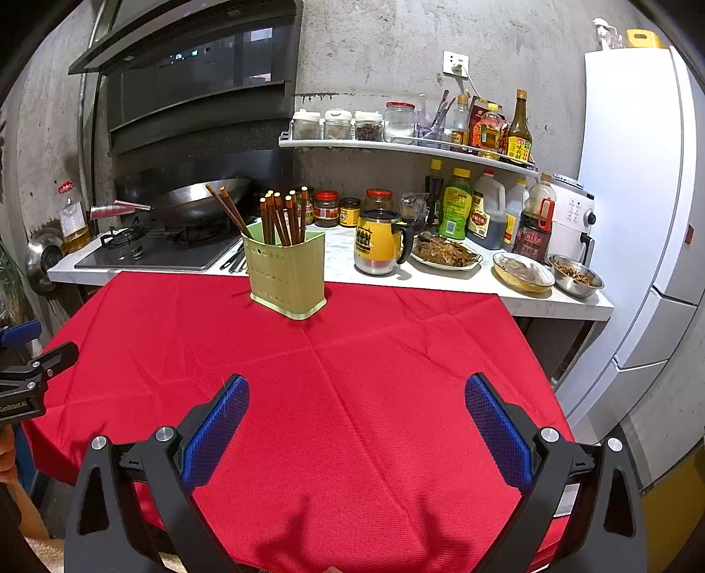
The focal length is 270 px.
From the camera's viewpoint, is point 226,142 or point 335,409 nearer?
point 335,409

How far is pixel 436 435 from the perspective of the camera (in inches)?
11.08

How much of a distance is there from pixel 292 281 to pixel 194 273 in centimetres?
32.1

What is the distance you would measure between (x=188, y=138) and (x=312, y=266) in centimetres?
84.4

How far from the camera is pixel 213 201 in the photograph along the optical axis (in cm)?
60.9

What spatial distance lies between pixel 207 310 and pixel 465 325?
1.552 feet

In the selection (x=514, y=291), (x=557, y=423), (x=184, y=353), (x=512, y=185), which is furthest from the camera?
(x=512, y=185)

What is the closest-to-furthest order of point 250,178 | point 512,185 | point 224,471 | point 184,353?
point 224,471 < point 184,353 < point 512,185 < point 250,178

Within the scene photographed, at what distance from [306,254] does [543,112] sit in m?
0.986

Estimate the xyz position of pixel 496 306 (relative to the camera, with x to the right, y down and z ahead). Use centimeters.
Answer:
(29.3, 1.1, 51.4)

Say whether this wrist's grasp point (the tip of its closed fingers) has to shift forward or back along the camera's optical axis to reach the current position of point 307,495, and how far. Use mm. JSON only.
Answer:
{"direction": "forward", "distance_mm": 86}

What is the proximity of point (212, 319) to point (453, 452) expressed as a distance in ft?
1.401

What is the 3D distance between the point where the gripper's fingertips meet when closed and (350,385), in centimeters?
22.6

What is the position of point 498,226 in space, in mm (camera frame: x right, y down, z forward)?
(463, -242, 771)

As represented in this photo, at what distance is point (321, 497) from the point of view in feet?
0.704

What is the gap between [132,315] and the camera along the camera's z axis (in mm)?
415

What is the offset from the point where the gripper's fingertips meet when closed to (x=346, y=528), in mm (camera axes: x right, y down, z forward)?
(-10, 176, 59)

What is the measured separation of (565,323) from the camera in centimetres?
74.0

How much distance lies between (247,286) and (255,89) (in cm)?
67.3

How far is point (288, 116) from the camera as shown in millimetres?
699

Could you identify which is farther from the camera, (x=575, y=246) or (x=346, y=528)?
(x=575, y=246)

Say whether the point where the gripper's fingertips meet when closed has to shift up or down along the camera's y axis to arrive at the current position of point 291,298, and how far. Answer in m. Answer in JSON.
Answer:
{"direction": "up", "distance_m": 0.040}

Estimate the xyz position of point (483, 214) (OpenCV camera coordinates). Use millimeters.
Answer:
(411, -278, 777)

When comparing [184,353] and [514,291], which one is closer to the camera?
[184,353]

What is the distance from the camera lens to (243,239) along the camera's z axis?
0.425 metres

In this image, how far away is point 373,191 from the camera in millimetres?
801

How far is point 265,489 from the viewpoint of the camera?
21.4 cm
